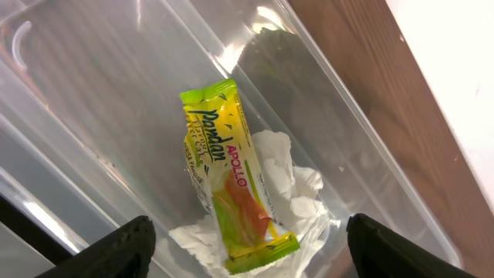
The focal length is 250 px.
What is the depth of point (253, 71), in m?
0.223
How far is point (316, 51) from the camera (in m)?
0.249
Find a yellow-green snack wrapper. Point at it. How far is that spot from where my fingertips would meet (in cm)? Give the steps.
Where the fingertips would meet: pixel (246, 228), depth ≈ 9.5 cm
Yellow-green snack wrapper: pixel (224, 166), depth ≈ 16.7 cm
Ahead = object depth − fingertip depth = 16.7 − 9.5 = 7.2 cm
Right of the fingertips ≈ -1.6 cm
Down from the fingertips ≈ -1.6 cm
Distance = √(ahead² + right² + down²) = √(7.2² + (-1.6)² + (-1.6)²) = 7.5 cm
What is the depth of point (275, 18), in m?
0.234
